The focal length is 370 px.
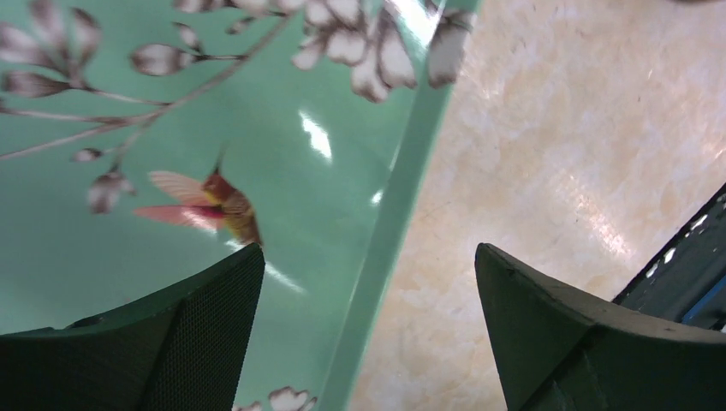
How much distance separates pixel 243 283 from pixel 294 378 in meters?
0.123

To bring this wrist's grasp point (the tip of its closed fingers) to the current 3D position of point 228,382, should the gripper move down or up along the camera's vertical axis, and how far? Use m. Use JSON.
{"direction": "down", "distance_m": 0.034}

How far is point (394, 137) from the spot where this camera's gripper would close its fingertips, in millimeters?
71

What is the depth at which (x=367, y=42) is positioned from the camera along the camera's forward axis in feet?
0.579

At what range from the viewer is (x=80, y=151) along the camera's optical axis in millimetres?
160

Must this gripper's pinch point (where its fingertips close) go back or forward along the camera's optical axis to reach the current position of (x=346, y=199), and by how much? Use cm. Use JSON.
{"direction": "forward", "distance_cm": 4.7}

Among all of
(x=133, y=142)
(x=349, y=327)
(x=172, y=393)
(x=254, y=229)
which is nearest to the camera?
(x=172, y=393)

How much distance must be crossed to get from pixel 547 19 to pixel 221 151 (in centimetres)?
18.4

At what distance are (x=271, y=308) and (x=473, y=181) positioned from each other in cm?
13.6

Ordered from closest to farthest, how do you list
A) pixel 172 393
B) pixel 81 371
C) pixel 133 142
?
pixel 81 371 < pixel 172 393 < pixel 133 142

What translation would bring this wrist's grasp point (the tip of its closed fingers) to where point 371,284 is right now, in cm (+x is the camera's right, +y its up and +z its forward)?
(0.2, -2.5, 5.7)

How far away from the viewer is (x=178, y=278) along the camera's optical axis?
186 millimetres

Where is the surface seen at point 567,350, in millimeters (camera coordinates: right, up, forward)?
(43, -31, 79)

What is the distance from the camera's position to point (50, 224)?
0.542ft

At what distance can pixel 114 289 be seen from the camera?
18.0 cm

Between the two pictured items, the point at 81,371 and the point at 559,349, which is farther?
the point at 559,349

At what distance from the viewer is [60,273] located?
0.565ft

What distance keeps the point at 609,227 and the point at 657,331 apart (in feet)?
0.724

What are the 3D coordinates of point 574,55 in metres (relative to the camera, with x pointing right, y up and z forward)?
(0.117, 0.086, 0.209)

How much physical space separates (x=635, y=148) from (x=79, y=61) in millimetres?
306

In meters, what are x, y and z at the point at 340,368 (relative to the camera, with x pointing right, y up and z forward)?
(-0.017, -0.097, 0.220)

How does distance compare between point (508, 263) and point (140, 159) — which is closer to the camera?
point (508, 263)

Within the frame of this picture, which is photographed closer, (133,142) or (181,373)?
(181,373)

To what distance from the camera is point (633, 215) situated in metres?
0.253

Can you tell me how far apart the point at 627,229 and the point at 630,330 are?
0.769ft

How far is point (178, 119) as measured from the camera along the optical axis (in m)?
0.166

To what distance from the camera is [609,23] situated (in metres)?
0.208
